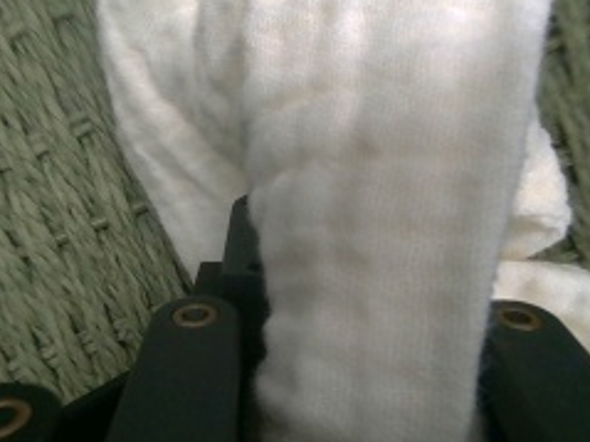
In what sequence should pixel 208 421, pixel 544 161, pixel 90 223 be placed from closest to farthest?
pixel 208 421 < pixel 544 161 < pixel 90 223

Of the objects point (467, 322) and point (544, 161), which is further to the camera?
point (544, 161)

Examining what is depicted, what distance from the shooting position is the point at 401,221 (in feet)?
0.21

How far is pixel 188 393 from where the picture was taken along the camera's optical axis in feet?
0.20

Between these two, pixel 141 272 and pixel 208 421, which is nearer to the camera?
pixel 208 421

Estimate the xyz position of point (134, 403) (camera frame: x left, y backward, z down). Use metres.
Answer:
(0.018, -0.060, 0.021)

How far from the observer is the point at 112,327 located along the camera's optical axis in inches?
5.02

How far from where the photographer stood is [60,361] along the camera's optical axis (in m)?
0.13

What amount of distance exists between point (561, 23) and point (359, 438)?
0.358ft

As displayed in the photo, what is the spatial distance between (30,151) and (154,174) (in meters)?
0.04

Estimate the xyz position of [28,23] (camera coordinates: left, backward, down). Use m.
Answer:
(0.059, -0.121, -0.044)

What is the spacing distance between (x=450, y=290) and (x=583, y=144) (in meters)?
0.09

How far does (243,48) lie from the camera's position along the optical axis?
83 millimetres

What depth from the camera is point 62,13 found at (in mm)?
121

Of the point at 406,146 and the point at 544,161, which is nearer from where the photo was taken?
the point at 406,146

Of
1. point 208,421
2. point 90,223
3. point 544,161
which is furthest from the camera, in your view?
point 90,223

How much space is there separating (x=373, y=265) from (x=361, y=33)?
0.03 meters

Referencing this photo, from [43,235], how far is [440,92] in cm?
10.0

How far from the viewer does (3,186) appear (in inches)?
4.88

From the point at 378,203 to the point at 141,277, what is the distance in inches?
3.11

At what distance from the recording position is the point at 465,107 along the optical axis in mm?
62

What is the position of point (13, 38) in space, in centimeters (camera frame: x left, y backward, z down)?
(6.3, -12.1, -4.1)

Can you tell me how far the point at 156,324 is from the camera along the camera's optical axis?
0.08 meters
